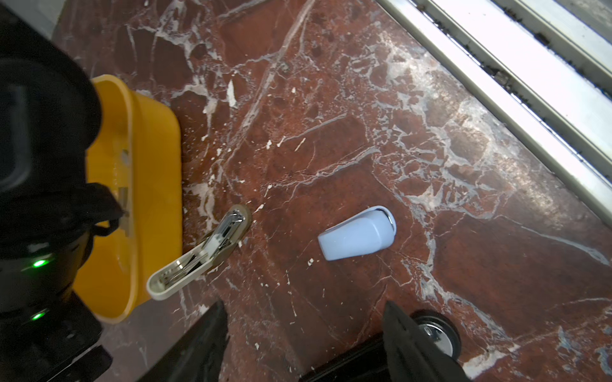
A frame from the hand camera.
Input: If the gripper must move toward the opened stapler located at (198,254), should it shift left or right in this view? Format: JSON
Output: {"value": "left"}
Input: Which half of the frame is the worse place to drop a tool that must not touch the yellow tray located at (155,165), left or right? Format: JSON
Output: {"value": "left"}
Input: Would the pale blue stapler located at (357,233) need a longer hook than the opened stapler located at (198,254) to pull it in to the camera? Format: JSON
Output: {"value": "no"}
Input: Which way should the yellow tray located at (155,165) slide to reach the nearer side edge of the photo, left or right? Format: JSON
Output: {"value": "left"}
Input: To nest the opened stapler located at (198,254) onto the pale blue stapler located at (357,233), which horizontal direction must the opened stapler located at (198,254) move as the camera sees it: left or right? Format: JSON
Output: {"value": "right"}
